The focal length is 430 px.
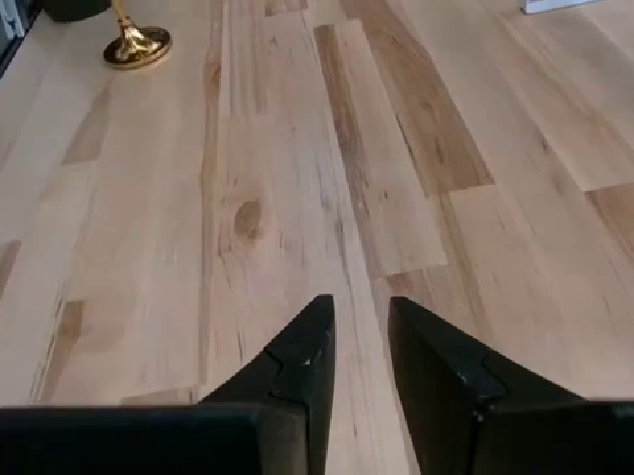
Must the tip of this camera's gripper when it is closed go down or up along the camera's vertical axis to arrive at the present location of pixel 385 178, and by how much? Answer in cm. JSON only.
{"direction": "up", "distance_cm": 5.8}

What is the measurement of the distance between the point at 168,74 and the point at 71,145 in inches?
4.22

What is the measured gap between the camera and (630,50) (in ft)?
1.040

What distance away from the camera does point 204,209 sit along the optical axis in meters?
0.285

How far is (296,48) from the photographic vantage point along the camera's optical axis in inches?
15.37

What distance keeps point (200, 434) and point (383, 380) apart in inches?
6.99

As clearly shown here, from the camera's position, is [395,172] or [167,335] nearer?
[167,335]

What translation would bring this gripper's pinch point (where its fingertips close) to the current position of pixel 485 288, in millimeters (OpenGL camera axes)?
(74, -7, -111)

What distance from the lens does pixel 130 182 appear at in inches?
12.32

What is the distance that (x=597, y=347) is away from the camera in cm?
19.3

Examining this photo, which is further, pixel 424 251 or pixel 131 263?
pixel 131 263

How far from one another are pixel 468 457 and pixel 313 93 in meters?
0.321

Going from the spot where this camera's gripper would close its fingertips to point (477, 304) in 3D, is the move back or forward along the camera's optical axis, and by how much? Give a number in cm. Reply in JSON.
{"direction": "forward", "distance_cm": 10.6}

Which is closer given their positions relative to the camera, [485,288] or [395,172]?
[485,288]

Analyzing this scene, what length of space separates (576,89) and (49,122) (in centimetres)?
42.6

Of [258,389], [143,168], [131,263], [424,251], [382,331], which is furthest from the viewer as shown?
[143,168]

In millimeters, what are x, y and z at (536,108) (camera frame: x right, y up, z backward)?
(154, 90, -294)

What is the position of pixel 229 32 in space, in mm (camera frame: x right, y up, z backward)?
(-87, 203, -427)

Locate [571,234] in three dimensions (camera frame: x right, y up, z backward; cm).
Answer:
(14.0, 0.2, -23.1)

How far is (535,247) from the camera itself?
0.229 m

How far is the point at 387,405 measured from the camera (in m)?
0.192

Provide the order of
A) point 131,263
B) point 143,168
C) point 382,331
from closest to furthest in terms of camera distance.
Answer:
point 382,331 → point 131,263 → point 143,168

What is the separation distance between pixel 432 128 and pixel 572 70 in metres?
0.121

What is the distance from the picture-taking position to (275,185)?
28.8 cm

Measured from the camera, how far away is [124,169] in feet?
1.061

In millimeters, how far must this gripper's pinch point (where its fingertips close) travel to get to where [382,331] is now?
111

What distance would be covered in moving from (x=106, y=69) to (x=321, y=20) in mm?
214
